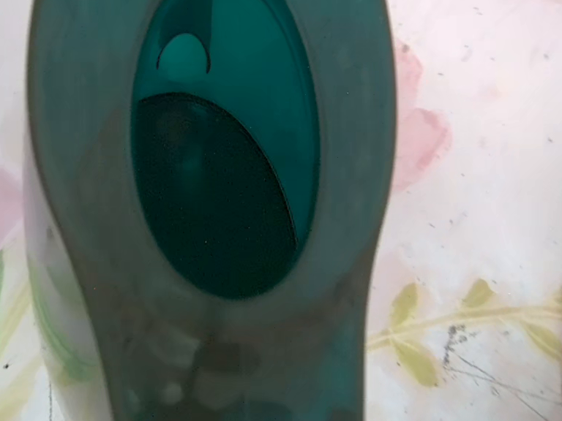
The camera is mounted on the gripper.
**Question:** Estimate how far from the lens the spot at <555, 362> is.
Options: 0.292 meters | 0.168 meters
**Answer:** 0.292 meters

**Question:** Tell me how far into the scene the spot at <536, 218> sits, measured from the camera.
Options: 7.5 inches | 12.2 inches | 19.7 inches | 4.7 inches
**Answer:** 12.2 inches

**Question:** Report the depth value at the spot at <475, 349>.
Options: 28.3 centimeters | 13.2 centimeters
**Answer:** 28.3 centimeters

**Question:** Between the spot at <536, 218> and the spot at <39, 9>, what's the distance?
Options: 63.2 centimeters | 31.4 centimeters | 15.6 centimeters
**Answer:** 31.4 centimeters

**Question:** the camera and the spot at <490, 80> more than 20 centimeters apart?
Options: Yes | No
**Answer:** Yes

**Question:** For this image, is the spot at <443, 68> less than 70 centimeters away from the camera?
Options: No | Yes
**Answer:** Yes

